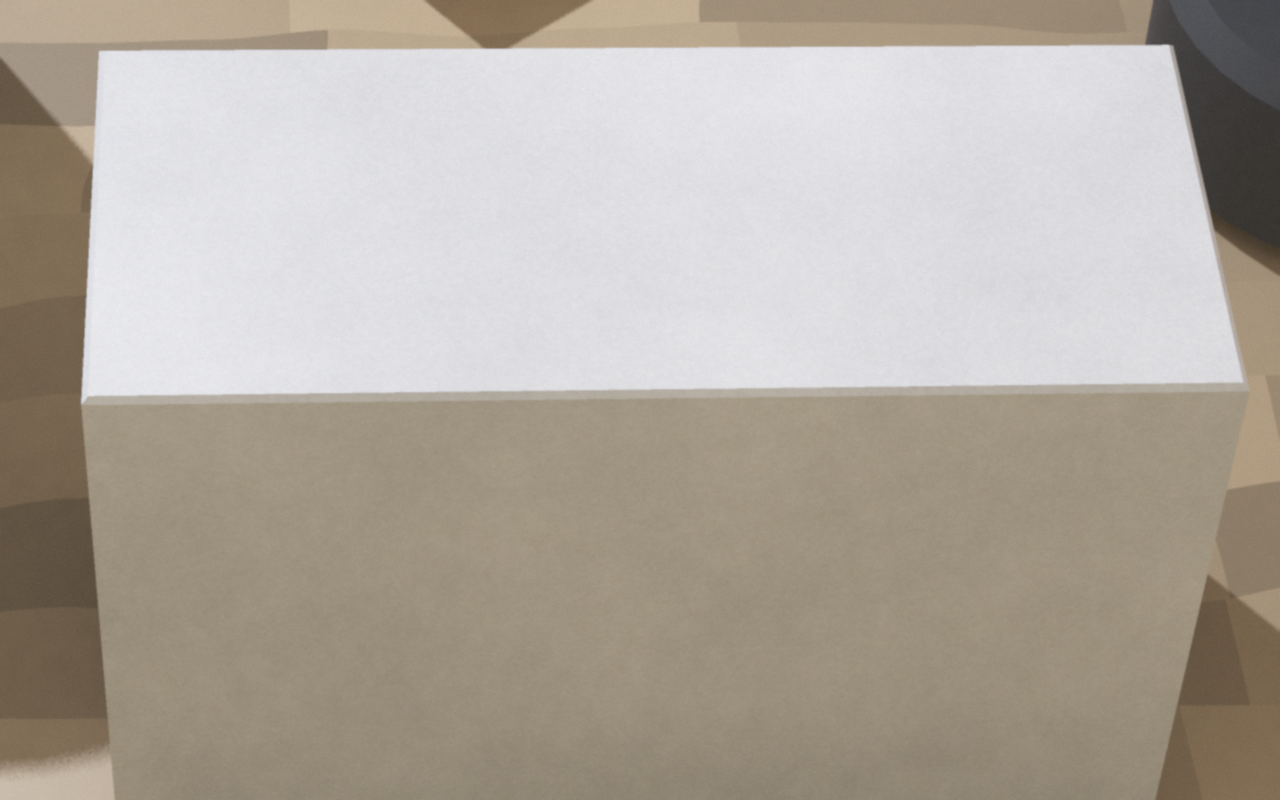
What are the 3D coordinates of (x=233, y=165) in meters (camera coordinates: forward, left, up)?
(0.509, 0.052, 0.030)

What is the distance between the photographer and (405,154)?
512 mm

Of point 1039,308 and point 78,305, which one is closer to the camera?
point 1039,308

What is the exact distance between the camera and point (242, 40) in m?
0.66

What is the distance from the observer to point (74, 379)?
0.60 meters

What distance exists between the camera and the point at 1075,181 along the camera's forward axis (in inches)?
20.24

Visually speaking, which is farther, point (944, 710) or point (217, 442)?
point (944, 710)

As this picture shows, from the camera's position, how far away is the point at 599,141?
0.52 metres

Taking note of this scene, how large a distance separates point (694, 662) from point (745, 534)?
0.03m

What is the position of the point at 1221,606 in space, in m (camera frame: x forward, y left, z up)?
(0.582, -0.085, -0.030)

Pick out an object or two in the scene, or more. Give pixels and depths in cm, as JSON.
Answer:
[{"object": "box", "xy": [651, 421], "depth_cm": 48.9}]

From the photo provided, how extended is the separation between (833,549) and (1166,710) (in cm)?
5.9

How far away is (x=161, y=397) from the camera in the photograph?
481 mm

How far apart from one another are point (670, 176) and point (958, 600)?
0.219 ft

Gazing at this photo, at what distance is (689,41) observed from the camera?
2.169 ft

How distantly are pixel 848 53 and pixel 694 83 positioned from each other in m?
0.02

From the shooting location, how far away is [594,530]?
503 millimetres

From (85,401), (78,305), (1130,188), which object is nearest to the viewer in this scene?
(85,401)
